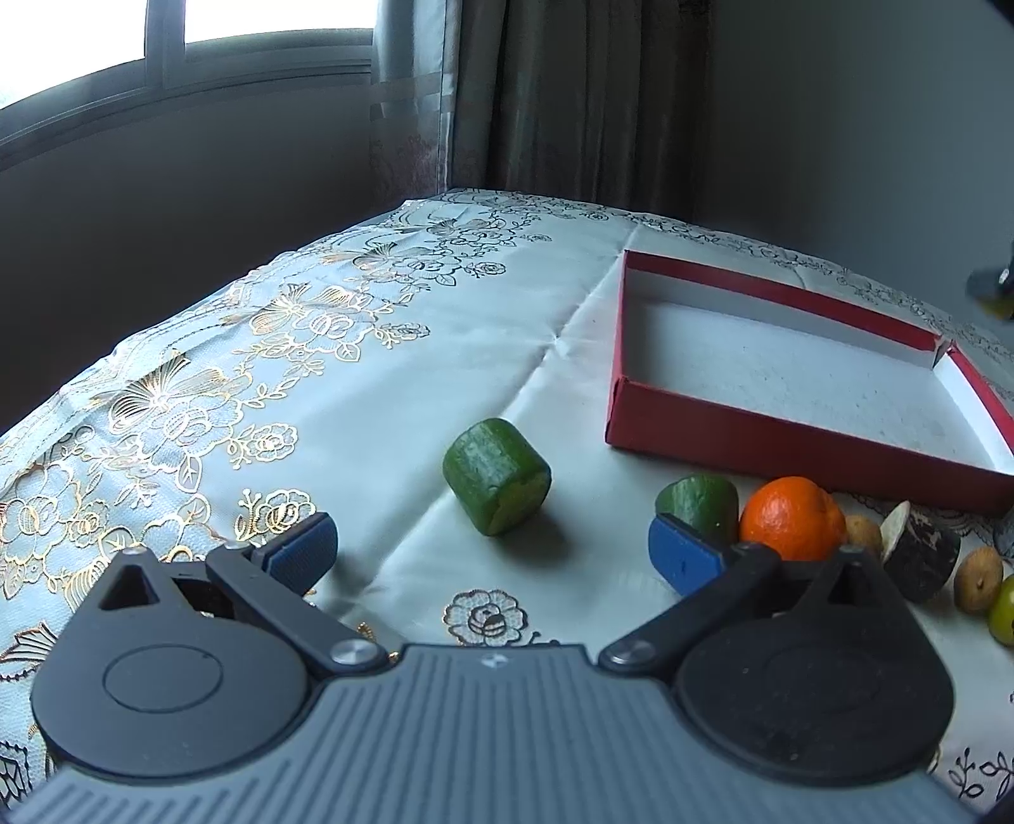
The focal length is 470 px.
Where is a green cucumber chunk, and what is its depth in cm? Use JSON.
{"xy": [496, 477], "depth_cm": 15.4}
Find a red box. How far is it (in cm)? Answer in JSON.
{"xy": [748, 444], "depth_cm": 17.8}
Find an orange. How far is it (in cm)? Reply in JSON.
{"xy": [793, 517], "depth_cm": 13.1}
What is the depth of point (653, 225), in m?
0.544
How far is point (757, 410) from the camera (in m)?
0.228
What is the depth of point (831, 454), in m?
0.168
